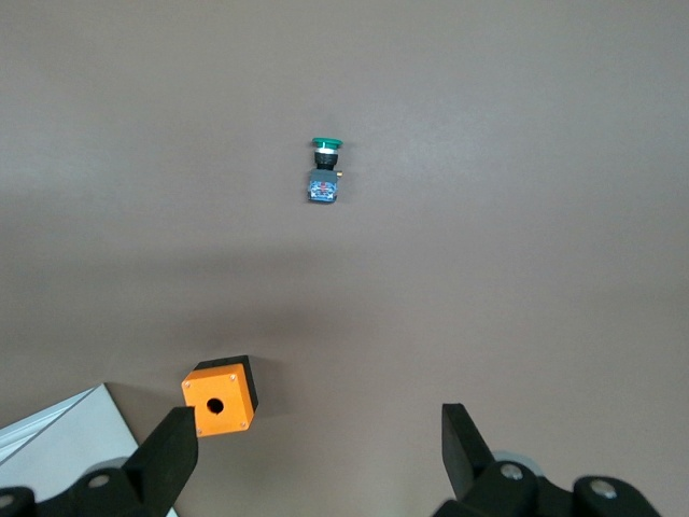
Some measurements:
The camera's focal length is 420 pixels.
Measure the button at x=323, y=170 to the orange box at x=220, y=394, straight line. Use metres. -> approx 0.312 m
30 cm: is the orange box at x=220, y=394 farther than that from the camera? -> yes
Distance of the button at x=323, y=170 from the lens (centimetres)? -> 52.6 cm, roughly.
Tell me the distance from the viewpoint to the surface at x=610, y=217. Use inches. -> It's roughly 21.7 in from the lens.
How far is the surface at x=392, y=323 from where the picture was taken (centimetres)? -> I'd say 57.7 cm.
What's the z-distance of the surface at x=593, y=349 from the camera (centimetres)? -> Around 58.1 cm.
